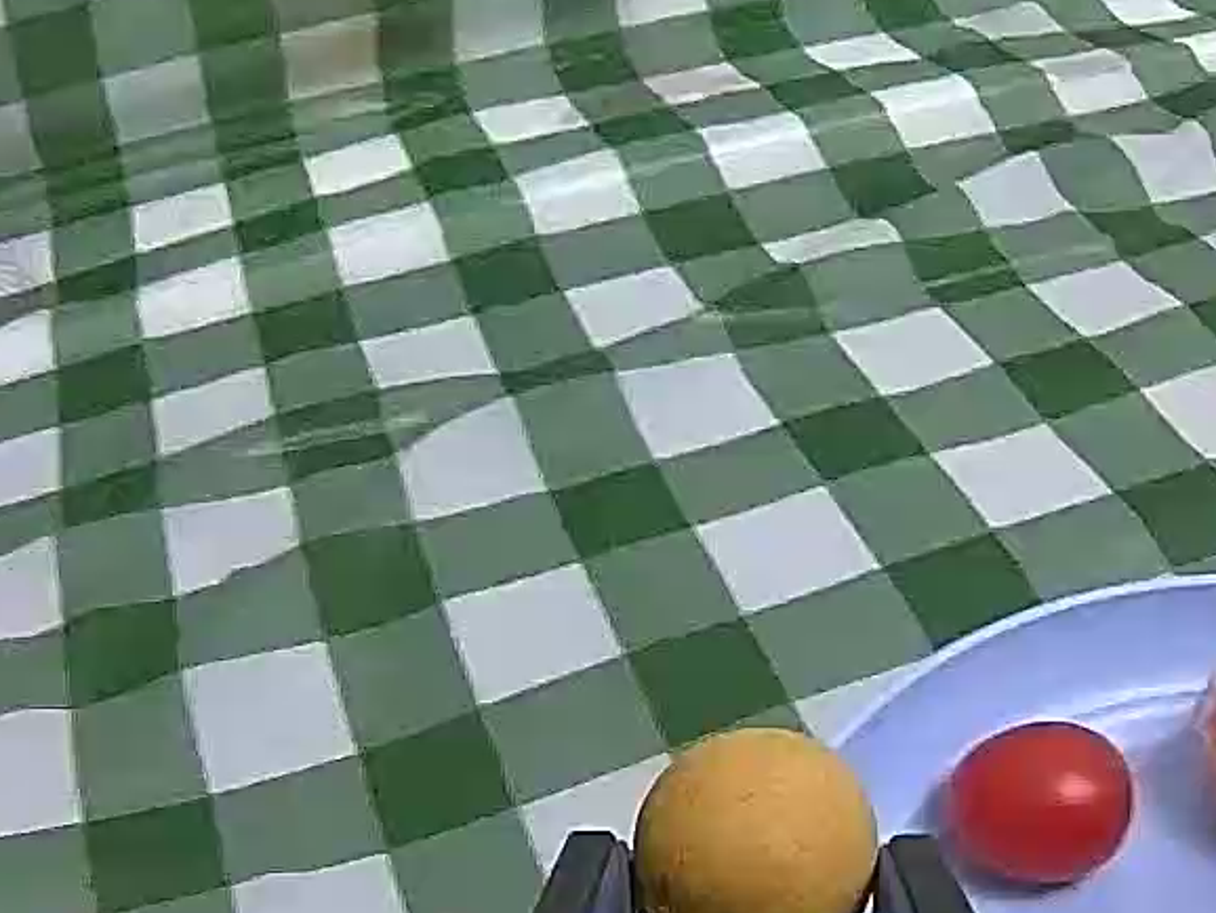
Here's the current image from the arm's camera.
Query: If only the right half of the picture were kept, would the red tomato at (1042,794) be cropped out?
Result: no
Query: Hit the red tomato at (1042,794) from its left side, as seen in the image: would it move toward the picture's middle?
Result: no
